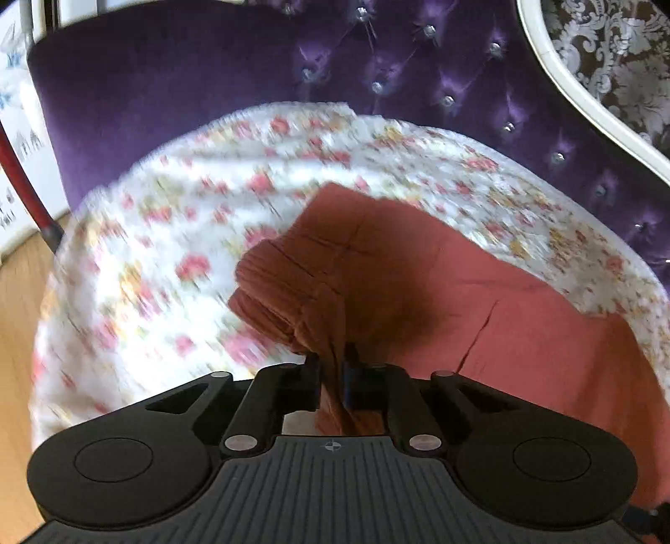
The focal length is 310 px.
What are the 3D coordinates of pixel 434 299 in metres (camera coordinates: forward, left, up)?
(0.180, -0.060, -0.011)

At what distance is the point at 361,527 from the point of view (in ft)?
0.129

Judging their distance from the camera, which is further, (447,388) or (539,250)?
(539,250)

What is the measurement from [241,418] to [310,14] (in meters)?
0.472

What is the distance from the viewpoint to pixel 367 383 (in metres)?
0.096

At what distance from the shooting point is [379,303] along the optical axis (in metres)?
0.172

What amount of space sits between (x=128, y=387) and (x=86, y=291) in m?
0.091

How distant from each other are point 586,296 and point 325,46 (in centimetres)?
46.2

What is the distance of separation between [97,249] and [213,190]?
118mm

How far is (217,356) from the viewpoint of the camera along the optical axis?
180 millimetres

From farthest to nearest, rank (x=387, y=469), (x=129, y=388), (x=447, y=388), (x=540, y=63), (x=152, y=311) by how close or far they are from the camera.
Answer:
(x=540, y=63) > (x=152, y=311) > (x=129, y=388) > (x=447, y=388) > (x=387, y=469)

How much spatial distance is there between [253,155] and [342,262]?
0.175 metres

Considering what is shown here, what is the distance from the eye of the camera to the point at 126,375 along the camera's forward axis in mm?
164

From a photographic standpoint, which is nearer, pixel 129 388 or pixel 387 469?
pixel 387 469

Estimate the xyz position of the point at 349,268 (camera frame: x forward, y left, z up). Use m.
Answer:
(0.178, -0.008, 0.007)

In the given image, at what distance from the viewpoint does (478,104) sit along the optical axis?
37.8 centimetres

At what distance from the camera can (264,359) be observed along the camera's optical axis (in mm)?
182

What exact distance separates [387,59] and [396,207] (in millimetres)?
315

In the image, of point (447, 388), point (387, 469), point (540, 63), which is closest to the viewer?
point (387, 469)

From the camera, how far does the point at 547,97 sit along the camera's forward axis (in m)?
0.328

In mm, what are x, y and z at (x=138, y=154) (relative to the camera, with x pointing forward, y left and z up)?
(257, 204, 131)

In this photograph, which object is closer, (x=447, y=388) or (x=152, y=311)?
(x=447, y=388)

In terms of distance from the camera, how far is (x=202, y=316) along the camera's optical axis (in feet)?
0.631
